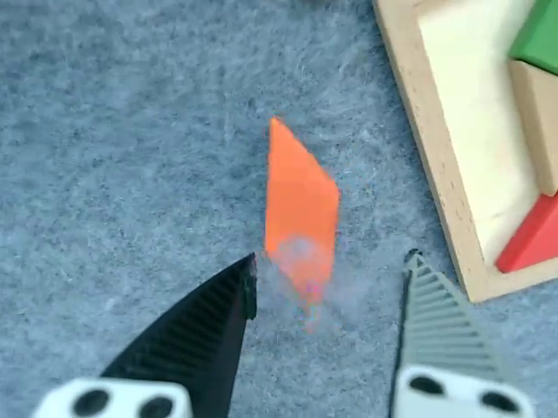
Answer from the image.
**Compared with the orange parallelogram at pixel (x=301, y=214), is point (x=240, y=275) closer to the camera?
A: Yes B: No**
A: Yes

**depth of the tray at pixel (x=432, y=139)
A: 128 millimetres B: 61 millimetres C: 30 millimetres**
A: 128 millimetres

**In this image, which is closer: point (x=540, y=198) or point (x=398, y=52)?
A: point (x=398, y=52) B: point (x=540, y=198)**
A: point (x=398, y=52)

**Point (x=530, y=183) is how far from the camera?
A: 85 millimetres B: 224 millimetres C: 363 millimetres D: 138 millimetres**
D: 138 millimetres

**Determine whether point (x=25, y=64) or point (x=484, y=338) is closer to the camera.
A: point (x=25, y=64) B: point (x=484, y=338)**
B: point (x=484, y=338)

